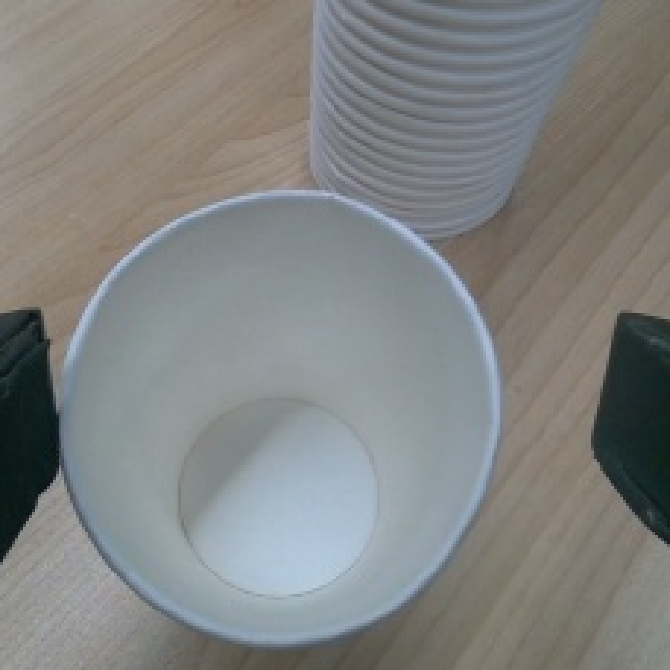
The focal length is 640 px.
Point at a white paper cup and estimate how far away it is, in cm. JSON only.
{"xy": [279, 411], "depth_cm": 18.3}
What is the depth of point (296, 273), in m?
0.13
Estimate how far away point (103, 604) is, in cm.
16.1
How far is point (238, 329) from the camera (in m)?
0.15
